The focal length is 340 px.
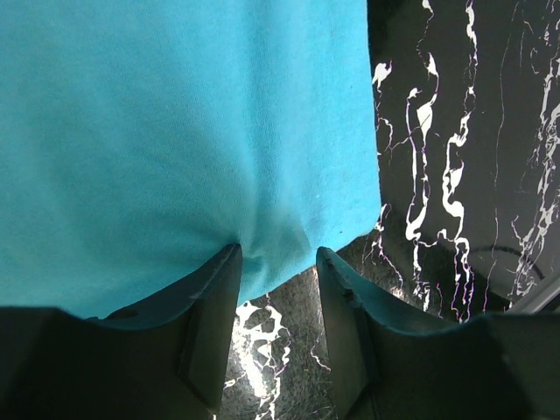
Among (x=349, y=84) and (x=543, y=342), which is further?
(x=349, y=84)

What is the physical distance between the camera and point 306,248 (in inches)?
6.63

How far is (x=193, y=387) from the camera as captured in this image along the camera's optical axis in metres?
0.081

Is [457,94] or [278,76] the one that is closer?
[278,76]

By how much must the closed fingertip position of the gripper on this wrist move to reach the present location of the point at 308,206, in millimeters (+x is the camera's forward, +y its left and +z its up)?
(13, -15, 23)

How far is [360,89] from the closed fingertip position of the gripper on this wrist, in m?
0.089

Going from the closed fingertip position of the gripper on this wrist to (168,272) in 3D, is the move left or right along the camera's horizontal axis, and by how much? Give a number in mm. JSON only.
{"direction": "left", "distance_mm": 46}

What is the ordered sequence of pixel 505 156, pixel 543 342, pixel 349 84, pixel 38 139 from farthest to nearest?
pixel 505 156 → pixel 349 84 → pixel 38 139 → pixel 543 342

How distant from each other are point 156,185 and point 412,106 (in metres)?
0.156

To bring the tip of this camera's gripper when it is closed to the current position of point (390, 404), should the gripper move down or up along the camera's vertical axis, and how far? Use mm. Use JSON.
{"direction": "down", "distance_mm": 17}

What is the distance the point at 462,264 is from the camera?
0.959 ft

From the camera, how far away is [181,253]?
0.143m

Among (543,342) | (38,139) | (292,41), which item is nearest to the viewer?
(543,342)

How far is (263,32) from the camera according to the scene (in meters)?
0.130

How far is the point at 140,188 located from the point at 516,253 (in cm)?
36.2

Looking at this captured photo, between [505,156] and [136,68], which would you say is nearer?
[136,68]

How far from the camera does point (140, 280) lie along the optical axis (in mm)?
142

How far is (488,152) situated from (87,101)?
26.8 centimetres

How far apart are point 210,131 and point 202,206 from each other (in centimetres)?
3.0

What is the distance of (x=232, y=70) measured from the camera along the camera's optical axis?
12.9 cm

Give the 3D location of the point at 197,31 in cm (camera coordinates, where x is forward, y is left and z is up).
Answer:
(11.9, 3.0, 6.4)

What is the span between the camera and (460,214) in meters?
0.266

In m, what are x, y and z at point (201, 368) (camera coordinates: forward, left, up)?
(0.089, 0.021, -0.041)

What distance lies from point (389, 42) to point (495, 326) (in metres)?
0.182

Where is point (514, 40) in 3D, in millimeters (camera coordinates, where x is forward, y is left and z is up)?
(234, -162, 120)

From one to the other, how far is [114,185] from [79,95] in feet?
0.106

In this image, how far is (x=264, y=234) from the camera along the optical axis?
0.509 feet
